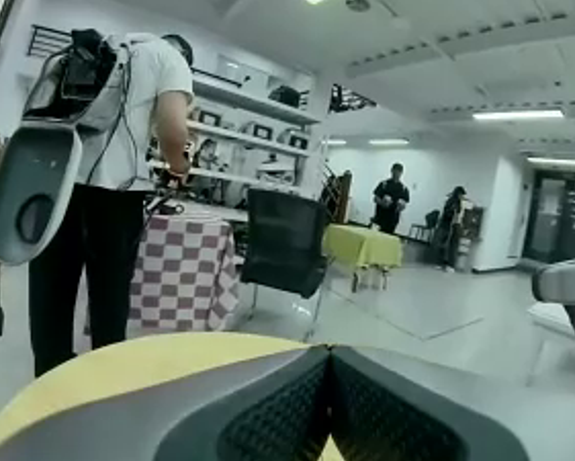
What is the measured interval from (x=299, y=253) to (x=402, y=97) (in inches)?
183.80

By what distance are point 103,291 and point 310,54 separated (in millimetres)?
4302

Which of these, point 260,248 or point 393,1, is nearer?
point 260,248

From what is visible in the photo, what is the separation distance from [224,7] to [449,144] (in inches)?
189.08

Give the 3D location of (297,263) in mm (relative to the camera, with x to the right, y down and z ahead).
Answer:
(62, 207, 1945)

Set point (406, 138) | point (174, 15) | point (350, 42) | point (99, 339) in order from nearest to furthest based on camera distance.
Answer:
point (99, 339)
point (174, 15)
point (350, 42)
point (406, 138)

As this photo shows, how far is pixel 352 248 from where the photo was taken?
3.654 m

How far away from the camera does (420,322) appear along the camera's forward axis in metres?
2.965

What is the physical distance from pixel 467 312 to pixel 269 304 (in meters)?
2.444

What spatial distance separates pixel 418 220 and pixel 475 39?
3976 mm

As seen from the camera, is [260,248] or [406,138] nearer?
[260,248]

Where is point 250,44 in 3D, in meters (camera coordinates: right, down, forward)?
(-0.562, -2.548, 3.827)

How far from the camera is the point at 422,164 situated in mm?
5915

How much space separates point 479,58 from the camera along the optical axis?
3137 millimetres

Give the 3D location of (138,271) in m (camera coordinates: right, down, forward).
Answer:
(-0.765, 0.216, 1.535)

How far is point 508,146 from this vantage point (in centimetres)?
498.7

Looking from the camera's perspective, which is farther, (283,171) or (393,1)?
(283,171)

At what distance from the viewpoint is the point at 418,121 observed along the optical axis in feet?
17.498

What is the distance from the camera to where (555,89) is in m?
3.152

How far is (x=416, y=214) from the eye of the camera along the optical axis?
607.6cm

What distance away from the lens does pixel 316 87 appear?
4348mm

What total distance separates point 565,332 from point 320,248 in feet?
4.538

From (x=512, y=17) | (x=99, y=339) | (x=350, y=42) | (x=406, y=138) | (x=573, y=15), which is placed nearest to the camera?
(x=99, y=339)
